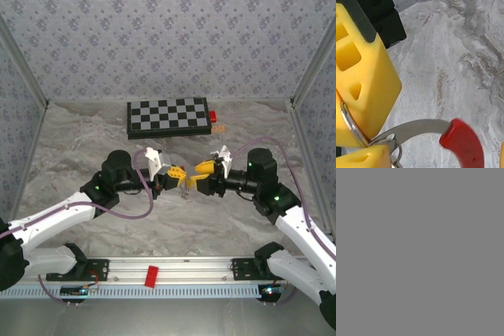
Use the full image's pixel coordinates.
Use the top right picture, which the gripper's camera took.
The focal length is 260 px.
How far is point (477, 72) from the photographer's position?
46.4 cm

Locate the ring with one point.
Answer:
(418, 126)

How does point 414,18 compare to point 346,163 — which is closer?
point 346,163

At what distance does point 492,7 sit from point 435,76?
226 mm

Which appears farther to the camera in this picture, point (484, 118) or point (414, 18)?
point (414, 18)

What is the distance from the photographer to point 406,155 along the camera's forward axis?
41.5 cm

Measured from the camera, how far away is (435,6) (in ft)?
2.21

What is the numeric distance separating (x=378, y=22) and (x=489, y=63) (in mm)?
338

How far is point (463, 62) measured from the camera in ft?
1.62

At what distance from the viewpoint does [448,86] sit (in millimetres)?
471

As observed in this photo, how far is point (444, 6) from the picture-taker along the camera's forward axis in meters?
0.66

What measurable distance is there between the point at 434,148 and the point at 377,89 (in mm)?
315

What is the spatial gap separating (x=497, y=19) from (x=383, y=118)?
489mm

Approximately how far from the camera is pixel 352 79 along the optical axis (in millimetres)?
101

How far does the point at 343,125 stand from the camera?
9.6cm

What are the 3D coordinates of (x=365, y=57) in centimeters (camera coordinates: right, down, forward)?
(-2.2, -1.1, 10.5)

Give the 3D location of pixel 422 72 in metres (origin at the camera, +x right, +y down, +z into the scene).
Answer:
(0.005, -0.025, 0.525)

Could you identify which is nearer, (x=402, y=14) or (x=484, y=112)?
(x=484, y=112)
